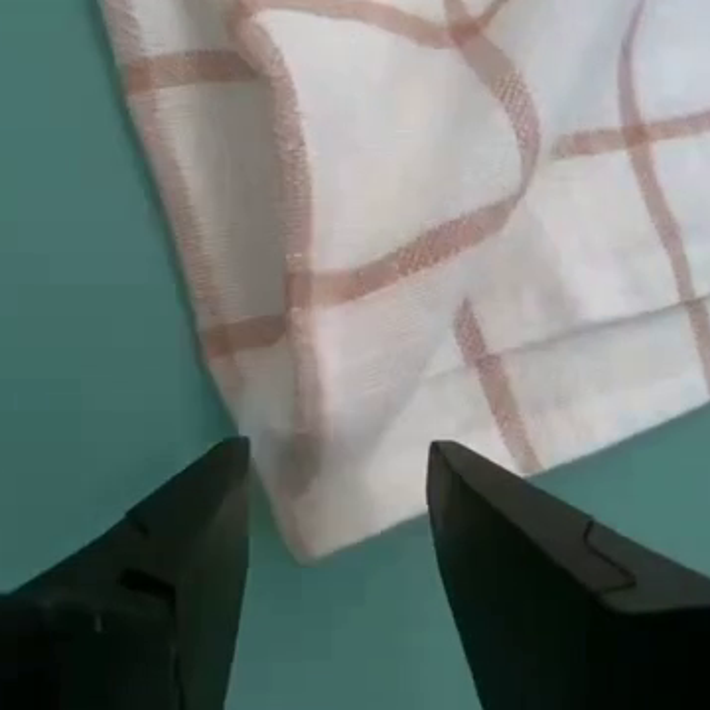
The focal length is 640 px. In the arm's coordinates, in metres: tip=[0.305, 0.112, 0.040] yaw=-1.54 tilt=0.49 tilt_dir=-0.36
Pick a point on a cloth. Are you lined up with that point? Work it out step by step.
Cloth: at (535, 206)
Where the gripper would land: (282, 452)
Error right in the image ≈ 0.063 m
Error up in the image ≈ 0.061 m
Image right, in the arm's axes = (cos(yaw), sin(yaw)) = (cos(-1.54), sin(-1.54)) = (0.031, -1.000)
Image up, in the arm's axes = (-sin(yaw), cos(yaw)) = (1.000, 0.031)
Move = error right × image right + error up × image up = 0.063 × (0.031, -1.000) + 0.061 × (1.000, 0.031) = (0.063, -0.061) m
Target = tip + move = (0.305, 0.112) + (0.063, -0.061) = (0.368, 0.051) m
Length of the move = √(0.063² + (-0.061)²) = 0.088 m
Lined up (within 0.02 m)? 0.088 ≥ 0.02, so no
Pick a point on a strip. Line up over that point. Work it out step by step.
Strip: at (632, 117)
Where the gripper would land: (282, 452)
Error right in the image ≈ 0.093 m
Error up in the image ≈ 0.087 m
Image right, in the arm's axes = (cos(yaw), sin(yaw)) = (cos(-1.54), sin(-1.54)) = (0.031, -1.000)
Image up, in the arm's axes = (-sin(yaw), cos(yaw)) = (1.000, 0.031)
Move = error right × image right + error up × image up = 0.093 × (0.031, -1.000) + 0.087 × (1.000, 0.031) = (0.090, -0.090) m
Target = tip + move = (0.305, 0.112) + (0.090, -0.090) = (0.395, 0.022) m
Length of the move = √(0.090² + (-0.090)²) = 0.127 m
Already lined up (within 0.02 m)? 0.127 ≥ 0.02, so no
